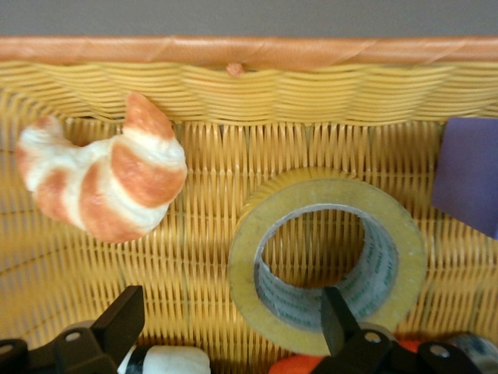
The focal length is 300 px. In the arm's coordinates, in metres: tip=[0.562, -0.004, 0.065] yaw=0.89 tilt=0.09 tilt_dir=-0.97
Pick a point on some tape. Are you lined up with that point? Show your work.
Tape: pixel (381, 287)
Spot straight below the gripper: (234, 292)
Offset right in the picture ≈ 0.090 m
Offset up in the picture ≈ -0.003 m
Picture right, in the arm's axes = (cos(yaw), sin(yaw)) = (cos(0.89), sin(0.89)) = (0.629, 0.777)
Picture up, in the arm's axes = (-sin(yaw), cos(yaw)) = (-0.777, 0.629)
Move = offset right × picture right + offset up × picture up = 0.090 × (0.629, 0.777) + (-0.003) × (-0.777, 0.629) = (0.059, 0.068) m
Target = tip + move = (0.562, -0.004) + (0.059, 0.068) = (0.621, 0.064) m
Length of the move = √(0.059² + 0.068²) = 0.090 m
Lined up (within 0.02 m)? 0.090 ≥ 0.02, so no
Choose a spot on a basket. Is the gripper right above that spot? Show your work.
Basket: pixel (260, 108)
Spot straight below the gripper: (234, 292)
Offset right in the picture ≈ 0.016 m
Offset up in the picture ≈ 0.107 m
Picture right, in the arm's axes = (cos(yaw), sin(yaw)) = (cos(0.89), sin(0.89)) = (0.629, 0.777)
Picture up, in the arm's axes = (-sin(yaw), cos(yaw)) = (-0.777, 0.629)
Move = offset right × picture right + offset up × picture up = 0.016 × (0.629, 0.777) + 0.107 × (-0.777, 0.629) = (-0.073, 0.080) m
Target = tip + move = (0.562, -0.004) + (-0.073, 0.080) = (0.489, 0.076) m
Length of the move = √((-0.073)² + 0.080²) = 0.108 m
Lined up (within 0.02 m)? 0.108 ≥ 0.02, so no
